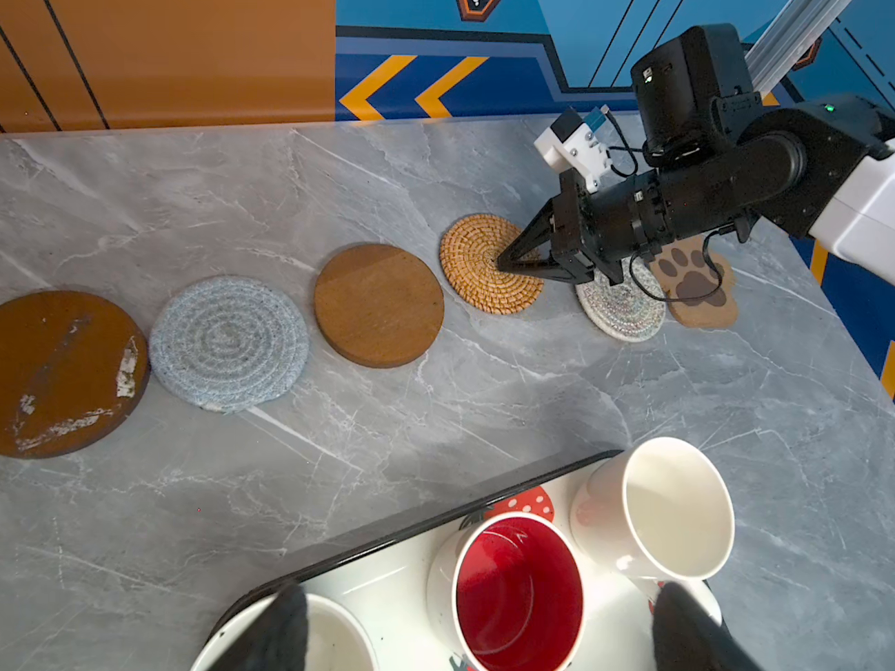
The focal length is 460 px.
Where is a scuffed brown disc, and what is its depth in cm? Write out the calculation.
Pixel: (42, 375)
Edges: (43, 292), (43, 457)
Apparent size = 457 − 292 = 165 px
Physical size ≈ 11.0 cm
Distance from the camera = focal length × physical size / apparent size = 460 × 11.0 / 165 = 30.7 cm
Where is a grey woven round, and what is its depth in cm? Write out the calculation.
Pixel: (231, 346)
Edges: (164, 309), (296, 380)
Apparent size = √((296 − 164)² + (380 − 309)²) = 150 px
Physical size ≈ 10.8 cm
Distance from the camera = focal length × physical size / apparent size = 460 × 10.8 / 150 = 33.1 cm
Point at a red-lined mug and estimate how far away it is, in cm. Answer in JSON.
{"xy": [507, 578], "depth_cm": 33.9}
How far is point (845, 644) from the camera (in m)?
0.410
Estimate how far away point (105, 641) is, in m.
0.272
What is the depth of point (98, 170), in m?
0.383
